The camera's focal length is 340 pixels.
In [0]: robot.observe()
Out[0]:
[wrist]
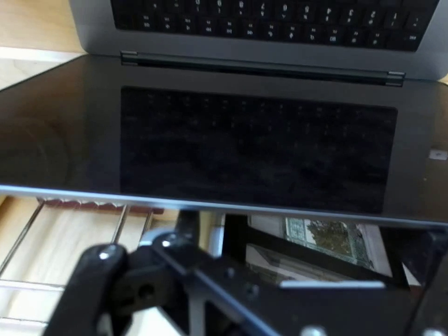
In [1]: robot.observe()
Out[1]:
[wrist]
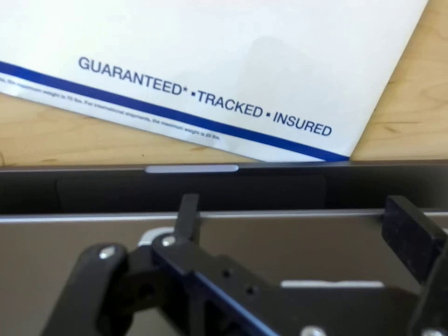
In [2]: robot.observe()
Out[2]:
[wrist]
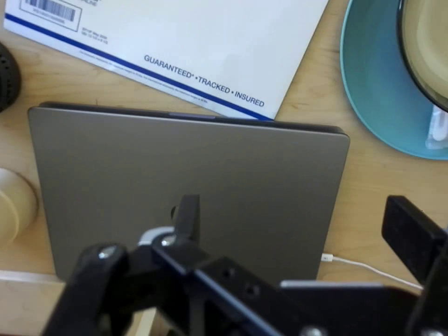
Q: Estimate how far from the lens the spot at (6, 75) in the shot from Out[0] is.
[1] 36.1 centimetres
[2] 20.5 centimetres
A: 1
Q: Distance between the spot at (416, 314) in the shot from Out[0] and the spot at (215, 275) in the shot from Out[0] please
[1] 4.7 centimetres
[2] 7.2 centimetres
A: 1
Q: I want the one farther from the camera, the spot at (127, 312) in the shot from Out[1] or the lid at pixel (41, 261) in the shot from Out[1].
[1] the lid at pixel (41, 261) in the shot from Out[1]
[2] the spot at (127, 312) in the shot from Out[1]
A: 1
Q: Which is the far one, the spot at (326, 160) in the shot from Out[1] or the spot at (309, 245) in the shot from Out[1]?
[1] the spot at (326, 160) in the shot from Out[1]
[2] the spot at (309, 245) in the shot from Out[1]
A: 1
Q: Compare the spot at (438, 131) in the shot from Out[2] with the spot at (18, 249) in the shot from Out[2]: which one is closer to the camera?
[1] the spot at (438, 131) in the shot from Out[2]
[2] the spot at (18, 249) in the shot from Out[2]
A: 1
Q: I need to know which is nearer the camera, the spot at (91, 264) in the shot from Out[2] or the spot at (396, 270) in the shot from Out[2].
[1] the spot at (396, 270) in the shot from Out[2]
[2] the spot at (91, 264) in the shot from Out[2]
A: 2
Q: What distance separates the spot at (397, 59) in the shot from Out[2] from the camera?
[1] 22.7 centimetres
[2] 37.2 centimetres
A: 2
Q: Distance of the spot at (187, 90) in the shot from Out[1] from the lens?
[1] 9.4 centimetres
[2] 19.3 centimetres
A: 2
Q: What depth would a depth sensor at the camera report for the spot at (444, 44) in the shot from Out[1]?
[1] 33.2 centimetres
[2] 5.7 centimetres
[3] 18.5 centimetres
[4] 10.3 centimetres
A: 3
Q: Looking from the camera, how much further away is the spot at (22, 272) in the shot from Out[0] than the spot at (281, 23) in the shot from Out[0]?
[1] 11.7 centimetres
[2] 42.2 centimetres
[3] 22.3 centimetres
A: 1
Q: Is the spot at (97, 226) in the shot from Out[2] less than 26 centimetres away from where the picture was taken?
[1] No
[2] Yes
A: 1
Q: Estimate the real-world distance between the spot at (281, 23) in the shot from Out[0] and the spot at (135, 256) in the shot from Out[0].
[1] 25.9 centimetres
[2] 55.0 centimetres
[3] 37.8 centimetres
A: 1
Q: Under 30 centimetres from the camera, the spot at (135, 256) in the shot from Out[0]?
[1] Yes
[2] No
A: 1
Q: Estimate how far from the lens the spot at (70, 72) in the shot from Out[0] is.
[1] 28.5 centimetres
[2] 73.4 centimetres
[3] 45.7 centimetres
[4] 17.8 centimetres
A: 1
